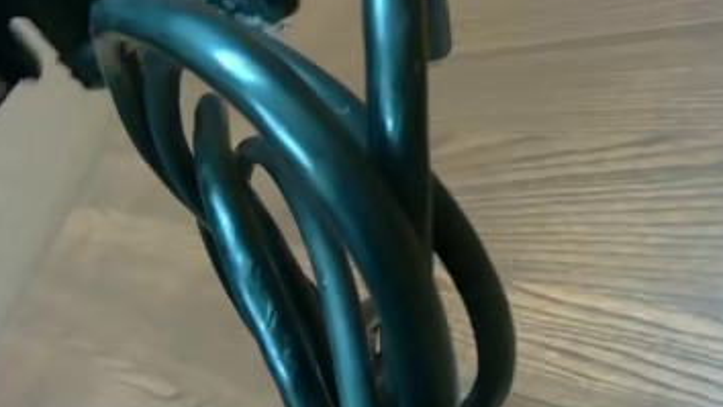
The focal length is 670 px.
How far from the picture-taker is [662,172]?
16.69 inches

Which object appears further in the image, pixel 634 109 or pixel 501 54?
pixel 501 54

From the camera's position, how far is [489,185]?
510 mm

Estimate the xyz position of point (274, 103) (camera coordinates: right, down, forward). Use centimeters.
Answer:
(-0.9, -1.1, 7.1)

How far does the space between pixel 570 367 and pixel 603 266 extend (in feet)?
0.225

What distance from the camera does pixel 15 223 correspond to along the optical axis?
952mm

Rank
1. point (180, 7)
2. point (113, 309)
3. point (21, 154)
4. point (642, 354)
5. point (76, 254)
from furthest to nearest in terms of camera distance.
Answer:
point (21, 154)
point (76, 254)
point (113, 309)
point (642, 354)
point (180, 7)

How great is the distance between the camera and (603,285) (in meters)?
0.410

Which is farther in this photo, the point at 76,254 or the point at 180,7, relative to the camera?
the point at 76,254

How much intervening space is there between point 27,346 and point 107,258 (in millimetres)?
158

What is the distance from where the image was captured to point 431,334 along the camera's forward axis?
0.070 meters

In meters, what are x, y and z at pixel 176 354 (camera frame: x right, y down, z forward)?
(-0.180, 0.148, 0.646)

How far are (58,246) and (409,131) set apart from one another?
3.212 ft

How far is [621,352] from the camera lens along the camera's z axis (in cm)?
38.0

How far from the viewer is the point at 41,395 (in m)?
0.763

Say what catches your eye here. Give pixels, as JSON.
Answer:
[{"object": "cords", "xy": [340, 258]}]

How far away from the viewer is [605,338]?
0.391 meters
